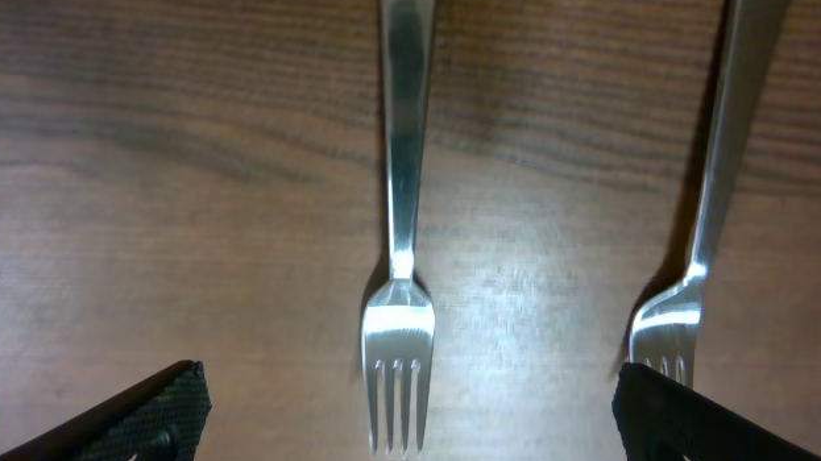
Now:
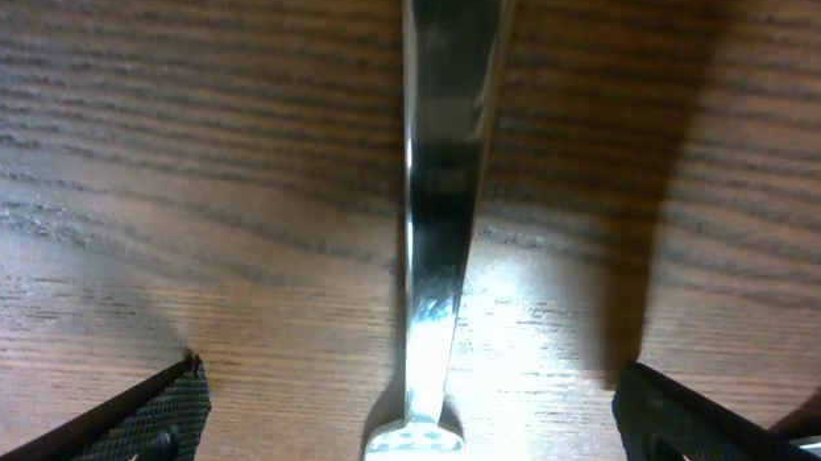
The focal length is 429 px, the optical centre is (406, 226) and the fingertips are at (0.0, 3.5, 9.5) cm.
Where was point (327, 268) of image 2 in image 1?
[336, 168]
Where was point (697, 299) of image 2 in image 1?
[572, 188]
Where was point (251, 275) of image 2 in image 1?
[289, 175]
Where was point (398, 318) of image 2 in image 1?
[382, 205]
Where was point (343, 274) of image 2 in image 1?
[347, 173]
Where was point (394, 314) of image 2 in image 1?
[380, 202]
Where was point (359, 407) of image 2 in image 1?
[358, 283]
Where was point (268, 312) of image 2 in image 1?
[298, 205]
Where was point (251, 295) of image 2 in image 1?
[287, 191]
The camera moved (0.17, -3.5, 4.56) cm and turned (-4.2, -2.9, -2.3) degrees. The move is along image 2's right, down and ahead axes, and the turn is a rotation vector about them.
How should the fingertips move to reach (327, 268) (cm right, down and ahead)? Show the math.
In image 1: (336, 168)
Lens distortion: small
Corrected for the turn = (336, 168) rotated by (4.2, 2.9, 2.3) degrees = (360, 134)
Shift in y = 134 - 268 = -134 px
Pixels from centre = 134 - 226 = -92 px
Depth = (focal length · move down - pixels from centre · move ahead) / shift = (429 · (-3.5) - (-92) · 4.56) / (-134) = (-1501.5 - (-419.52)) / (-134) = -1081.98 / (-134) = 8.1 cm
Right of the camera = (x - centre x) · depth / focal length = (327 - 406) · 8.1 / 429 = -1.5 cm
Down from the camera = (y - centre y) · depth / focal length = (268 - 226) · 8.1 / 429 = 0.8 cm
From the fingertips = (right, down, depth) - fingertips = (-1.5, 0.8, 8.1) - (0.0, 3.5, 9.5) = (-1.5, -2.7, -1.4) cm
If I closed now, would that point be between the fingertips? no
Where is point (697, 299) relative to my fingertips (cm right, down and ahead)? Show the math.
In image 1: (572, 188)
Lens distortion: small
Corrected for the turn = (572, 188) rotated by (4.2, 2.9, 2.3) degrees = (601, 162)
Shift in y = 162 - 299 = -137 px
Pixels from centre = 162 - 226 = -64 px
Depth = (focal length · move down - pixels from centre · move ahead) / shift = (429 · (-3.5) - (-64) · 4.56) / (-137) = (-1501.5 - (-291.84)) / (-137) = -1209.66 / (-137) = 8.8 cm
Right of the camera = (x - centre x) · depth / focal length = (697 - 406) · 8.8 / 429 = 6.0 cm
Down from the camera = (y - centre y) · depth / focal length = (299 - 226) · 8.8 / 429 = 1.5 cm
From the fingertips = (right, down, depth) - fingertips = (6.0, 1.5, 8.8) - (0.0, 3.5, 9.5) = (6.0, -2.0, -0.7) cm
If I closed now, would that point be between the fingertips? no
